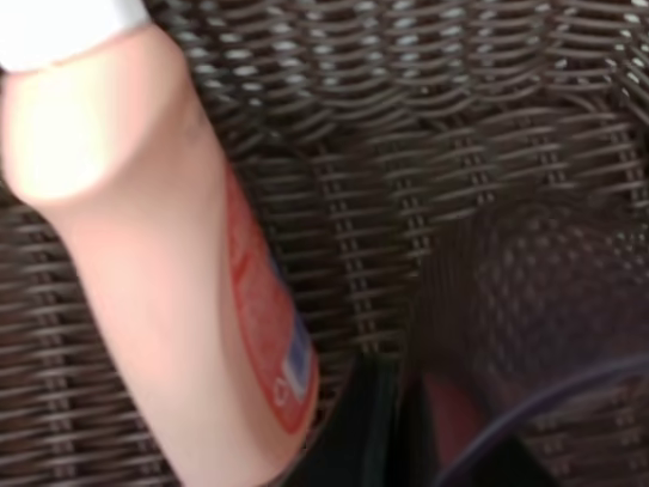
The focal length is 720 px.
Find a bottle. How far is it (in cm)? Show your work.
Pixel: (112, 152)
Edges: (63, 241), (229, 167)
Apparent span = sqrt((229 - 63)**2 + (241 - 167)**2) = 182 px
True span ~ 3.7 cm
Depth = focal length * true span / apparent span = 720 * 3.7 / 182 = 14.6 cm
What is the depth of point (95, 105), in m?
0.13
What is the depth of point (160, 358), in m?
0.15
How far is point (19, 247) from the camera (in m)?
0.21
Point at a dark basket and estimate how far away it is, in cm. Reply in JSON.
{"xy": [399, 67], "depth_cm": 19.8}
